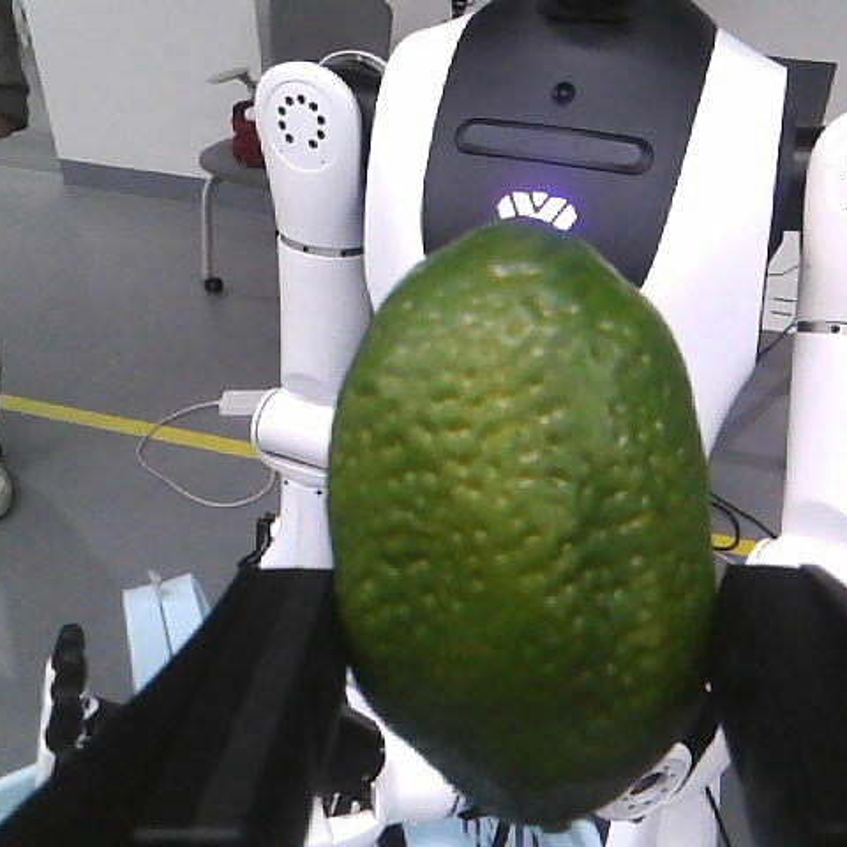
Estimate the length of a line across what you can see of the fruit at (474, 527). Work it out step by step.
True size ≈ 4.9 cm
Opposite edges: (333, 537), (706, 511)
Size in the image = √((706 − 333)² + (537 − 511)²) = 374 px
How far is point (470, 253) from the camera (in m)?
0.112
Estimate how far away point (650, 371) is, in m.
0.110
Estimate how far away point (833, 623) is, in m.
0.101
